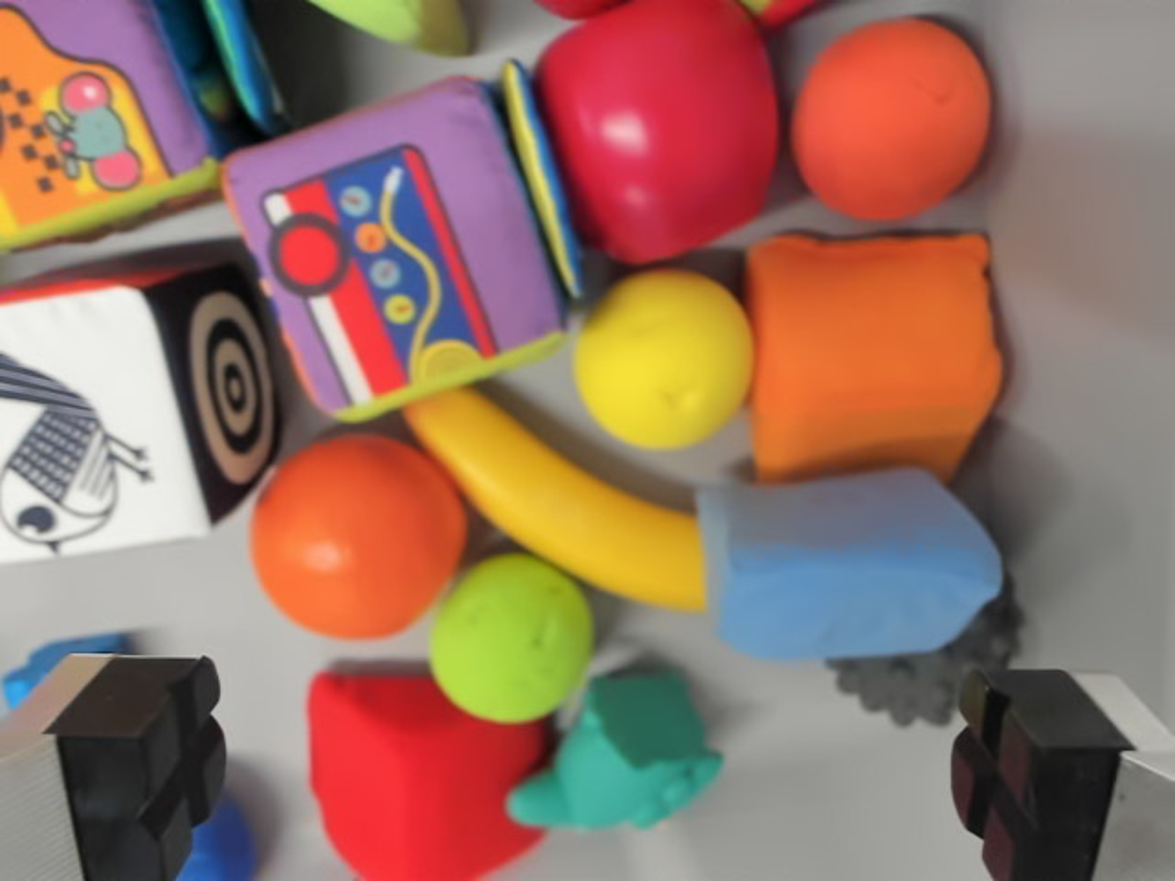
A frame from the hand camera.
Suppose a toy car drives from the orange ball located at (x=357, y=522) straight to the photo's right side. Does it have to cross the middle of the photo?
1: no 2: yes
2
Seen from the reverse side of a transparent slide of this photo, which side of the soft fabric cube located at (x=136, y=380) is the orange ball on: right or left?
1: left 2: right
1
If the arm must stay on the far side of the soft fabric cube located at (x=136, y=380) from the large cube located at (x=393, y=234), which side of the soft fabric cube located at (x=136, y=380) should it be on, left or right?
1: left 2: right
1
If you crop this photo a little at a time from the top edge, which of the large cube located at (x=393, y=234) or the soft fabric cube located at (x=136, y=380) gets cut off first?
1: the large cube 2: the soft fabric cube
1
